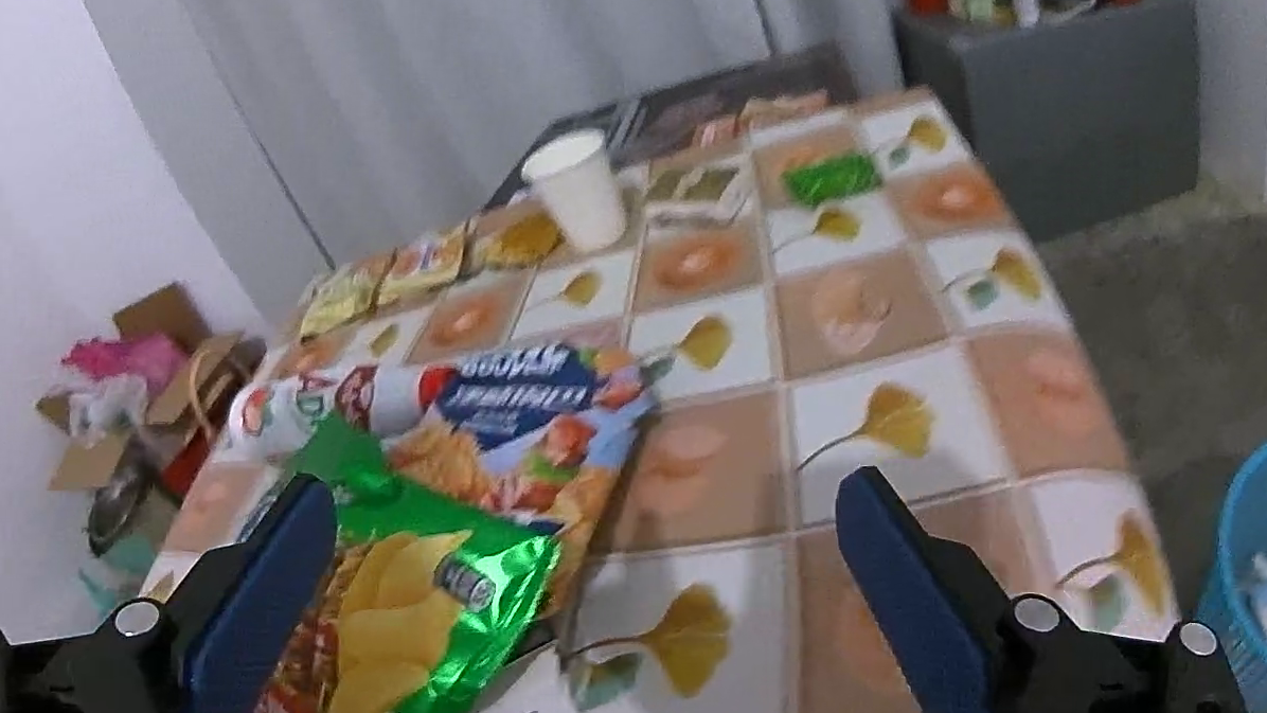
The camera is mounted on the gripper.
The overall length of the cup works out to 10.3 cm.
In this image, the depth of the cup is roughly 49.1 cm.
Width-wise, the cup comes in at 6.4 cm.
